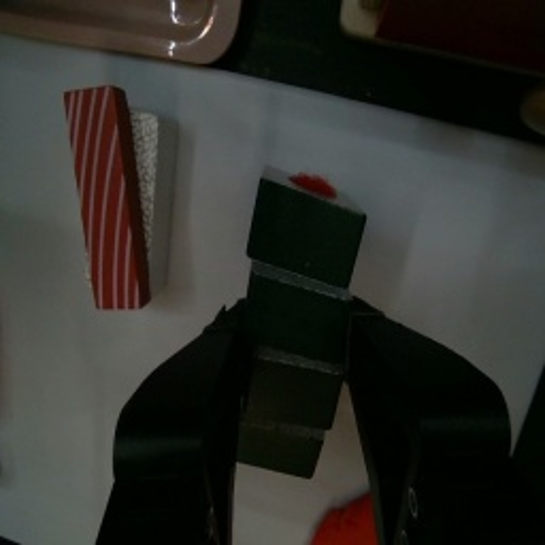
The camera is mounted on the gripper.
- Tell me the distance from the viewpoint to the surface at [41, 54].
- Maybe 20 centimetres.
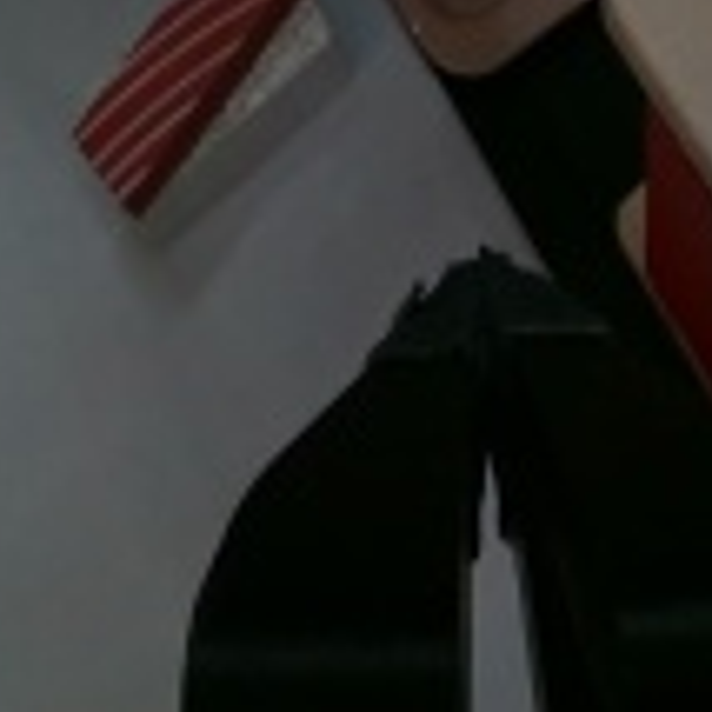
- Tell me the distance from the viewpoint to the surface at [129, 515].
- Maybe 33 centimetres.
